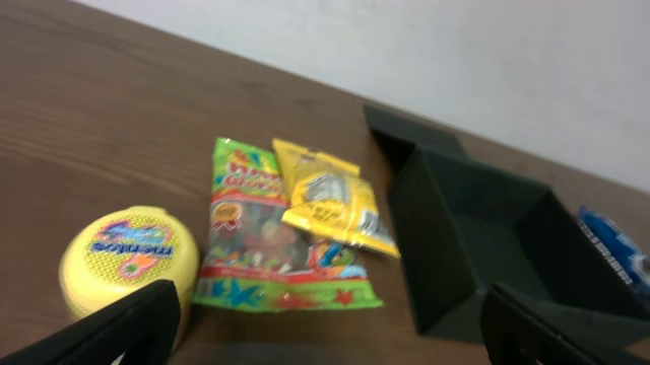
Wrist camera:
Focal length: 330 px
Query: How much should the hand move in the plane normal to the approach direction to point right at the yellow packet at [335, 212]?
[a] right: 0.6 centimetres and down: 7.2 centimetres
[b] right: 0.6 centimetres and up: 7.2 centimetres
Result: a
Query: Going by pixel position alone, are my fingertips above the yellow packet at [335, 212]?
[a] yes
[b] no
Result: b
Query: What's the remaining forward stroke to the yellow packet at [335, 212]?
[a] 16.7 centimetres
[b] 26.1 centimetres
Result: a
